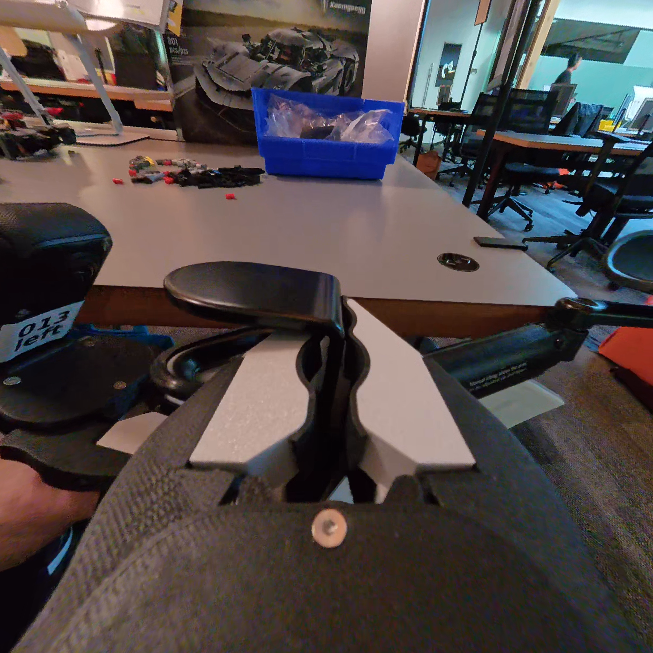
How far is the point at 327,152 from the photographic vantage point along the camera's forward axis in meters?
0.43

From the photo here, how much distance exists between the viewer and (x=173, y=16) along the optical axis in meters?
0.48

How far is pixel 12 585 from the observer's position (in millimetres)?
196

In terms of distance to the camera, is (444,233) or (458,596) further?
(444,233)

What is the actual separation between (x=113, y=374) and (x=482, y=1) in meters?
5.17

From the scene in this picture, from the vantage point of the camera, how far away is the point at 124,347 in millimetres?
183

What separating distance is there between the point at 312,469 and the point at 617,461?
4.270ft

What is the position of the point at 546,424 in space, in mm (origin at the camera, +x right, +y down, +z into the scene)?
(785, 349, 1015)

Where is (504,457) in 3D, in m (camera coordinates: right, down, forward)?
(0.040, 0.029, 0.064)

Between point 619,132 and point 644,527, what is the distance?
4765 mm

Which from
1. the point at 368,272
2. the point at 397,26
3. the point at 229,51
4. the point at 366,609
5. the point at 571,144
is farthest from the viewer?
the point at 571,144

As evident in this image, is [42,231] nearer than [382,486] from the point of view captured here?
No

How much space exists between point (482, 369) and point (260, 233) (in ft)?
0.70

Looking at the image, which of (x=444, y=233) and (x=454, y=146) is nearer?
(x=444, y=233)

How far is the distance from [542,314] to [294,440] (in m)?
0.21

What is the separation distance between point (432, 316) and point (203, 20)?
2.300 feet

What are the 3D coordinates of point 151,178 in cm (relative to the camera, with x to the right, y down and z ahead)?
(-22.0, -18.7, 37.4)

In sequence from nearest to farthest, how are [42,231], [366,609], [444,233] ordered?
[366,609] → [42,231] → [444,233]

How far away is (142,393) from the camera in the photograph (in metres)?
0.17

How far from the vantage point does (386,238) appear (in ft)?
0.92

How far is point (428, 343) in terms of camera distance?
0.852 feet

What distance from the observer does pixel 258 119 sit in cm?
40.0

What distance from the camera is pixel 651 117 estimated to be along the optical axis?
3214mm
